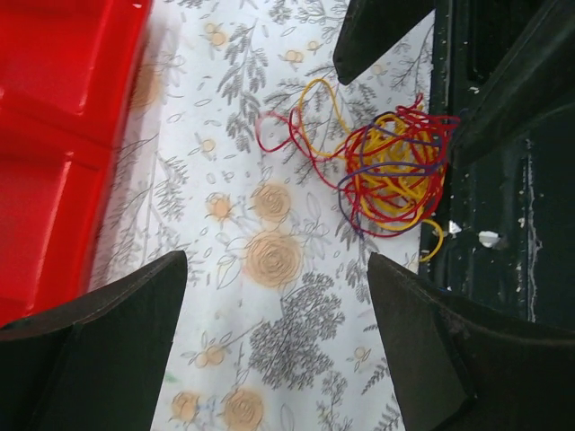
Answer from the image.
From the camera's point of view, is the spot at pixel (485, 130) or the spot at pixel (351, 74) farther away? The spot at pixel (351, 74).
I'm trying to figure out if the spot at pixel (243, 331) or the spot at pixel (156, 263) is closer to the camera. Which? The spot at pixel (156, 263).
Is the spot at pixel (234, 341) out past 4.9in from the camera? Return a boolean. True
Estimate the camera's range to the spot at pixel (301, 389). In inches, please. 9.6in.
